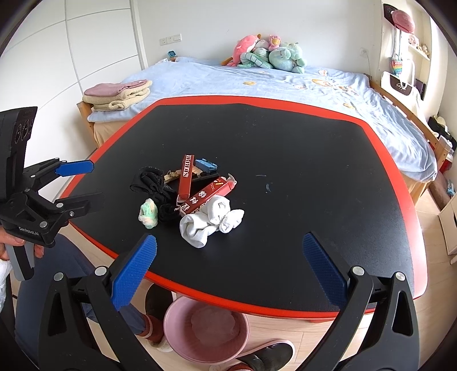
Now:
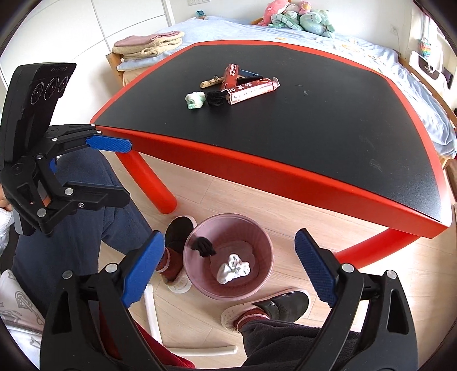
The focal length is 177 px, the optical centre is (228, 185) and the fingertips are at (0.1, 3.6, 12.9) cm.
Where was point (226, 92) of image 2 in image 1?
[179, 210]
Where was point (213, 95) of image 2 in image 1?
[167, 210]
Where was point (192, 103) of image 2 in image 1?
[146, 220]
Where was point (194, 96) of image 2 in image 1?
[147, 211]
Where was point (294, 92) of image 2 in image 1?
[255, 188]
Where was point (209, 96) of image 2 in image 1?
[163, 210]
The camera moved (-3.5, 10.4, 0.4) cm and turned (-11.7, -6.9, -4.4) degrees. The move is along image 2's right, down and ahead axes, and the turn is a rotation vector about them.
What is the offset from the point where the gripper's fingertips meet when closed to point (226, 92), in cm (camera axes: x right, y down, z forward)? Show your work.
In image 1: (179, 210)
Lens distortion: too large to triangulate
Estimated depth: about 21.7 cm
Right of the camera: about -0.3 cm
Down from the camera: about -12.5 cm
From the fingertips = (right, down, depth) - fingertips = (-0.3, -12.5, 21.7) - (0.1, 3.6, 12.9) = (-0.4, -16.1, 8.8) cm
Between the fingers? no
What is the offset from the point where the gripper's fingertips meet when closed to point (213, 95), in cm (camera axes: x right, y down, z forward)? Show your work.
In image 1: (167, 210)
Lens distortion: too large to triangulate
Estimated depth: about 21.3 cm
Right of the camera: about -1.9 cm
Down from the camera: about -11.9 cm
From the fingertips = (right, down, depth) - fingertips = (-1.9, -11.9, 21.3) - (0.1, 3.6, 12.9) = (-2.0, -15.5, 8.4) cm
Between the fingers? no
